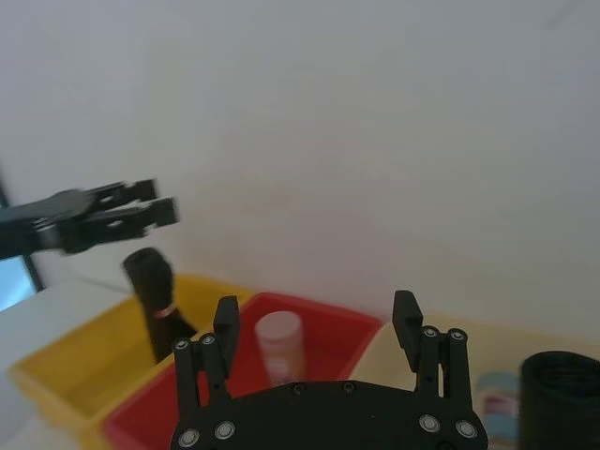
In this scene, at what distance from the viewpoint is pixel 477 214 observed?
336 millimetres

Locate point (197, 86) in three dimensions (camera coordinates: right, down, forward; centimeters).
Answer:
(-12.7, -16.9, 44.8)

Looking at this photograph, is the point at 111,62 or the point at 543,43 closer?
the point at 543,43

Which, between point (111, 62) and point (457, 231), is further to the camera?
point (111, 62)

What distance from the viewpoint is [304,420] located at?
0.336 ft

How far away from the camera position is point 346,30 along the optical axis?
0.325 metres

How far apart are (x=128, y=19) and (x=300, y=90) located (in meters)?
0.263

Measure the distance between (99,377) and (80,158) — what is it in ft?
1.247

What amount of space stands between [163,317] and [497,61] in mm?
433

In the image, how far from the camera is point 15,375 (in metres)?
0.411

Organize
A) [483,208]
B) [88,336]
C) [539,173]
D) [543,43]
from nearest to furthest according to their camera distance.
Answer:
[543,43], [539,173], [483,208], [88,336]

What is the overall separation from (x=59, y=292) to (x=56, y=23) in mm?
488

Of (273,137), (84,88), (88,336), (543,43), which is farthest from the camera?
(84,88)

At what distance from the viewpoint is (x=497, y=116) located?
29.3 centimetres

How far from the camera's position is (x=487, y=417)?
338mm

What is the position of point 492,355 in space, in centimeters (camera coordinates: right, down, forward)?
(19.5, 13.3, 37.3)

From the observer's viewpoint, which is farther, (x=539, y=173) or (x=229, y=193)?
(x=229, y=193)

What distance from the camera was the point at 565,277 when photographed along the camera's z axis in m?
0.319

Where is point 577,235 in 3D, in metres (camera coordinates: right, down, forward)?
(0.227, 0.009, 0.300)

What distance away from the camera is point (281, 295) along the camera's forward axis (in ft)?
1.643

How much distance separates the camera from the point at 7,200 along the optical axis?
921 mm

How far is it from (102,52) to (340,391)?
571mm

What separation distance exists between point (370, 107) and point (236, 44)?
16.5cm
